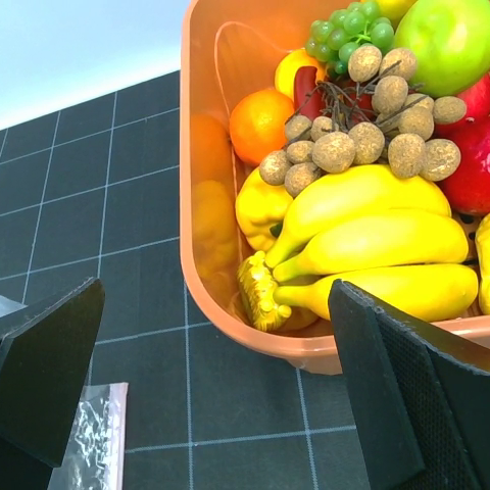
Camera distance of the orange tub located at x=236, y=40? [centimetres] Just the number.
42.6

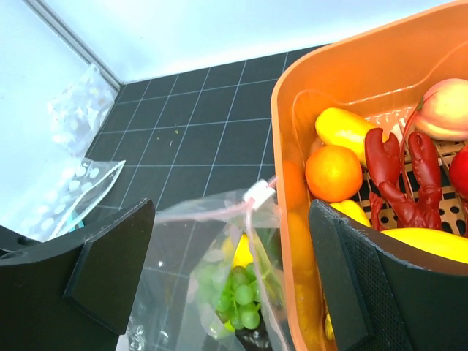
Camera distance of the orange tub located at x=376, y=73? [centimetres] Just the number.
38.7

